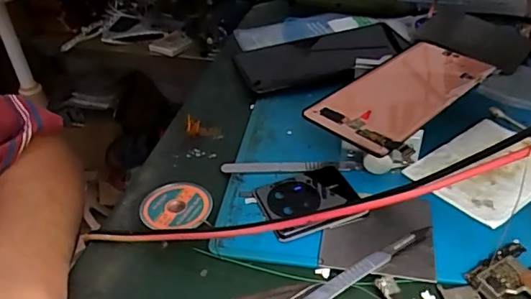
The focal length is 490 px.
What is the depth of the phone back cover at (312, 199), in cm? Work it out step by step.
Edges: (265, 217), (353, 189)
Real size ≈ 6.2 cm
Size in pixels = √((353 - 265)² + (217 - 189)²) = 92 px
Distance from the camera = focal length × real size / size in pixels = 490 × 6.2 / 92 = 33.0 cm
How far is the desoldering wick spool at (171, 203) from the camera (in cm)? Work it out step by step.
Edges: (139, 207), (213, 205)
Real size ≈ 4.8 cm
Size in pixels = √((213 - 139)² + (207 - 205)²) = 74 px
Distance from the camera = focal length × real size / size in pixels = 490 × 4.8 / 74 = 31.8 cm
